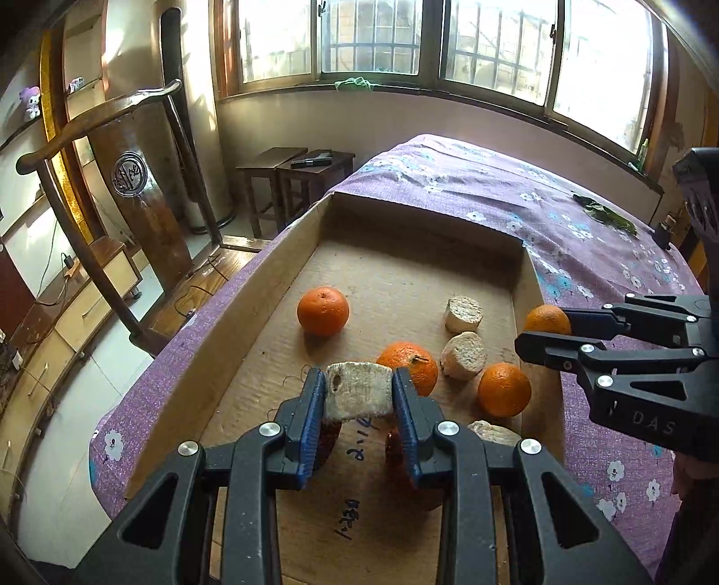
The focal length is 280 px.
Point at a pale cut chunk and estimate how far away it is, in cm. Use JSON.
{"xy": [358, 386], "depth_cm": 10.6}
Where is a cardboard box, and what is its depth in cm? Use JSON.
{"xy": [398, 261], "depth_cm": 24.9}
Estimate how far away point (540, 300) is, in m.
0.187
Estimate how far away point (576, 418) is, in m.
0.150
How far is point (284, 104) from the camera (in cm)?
125.1
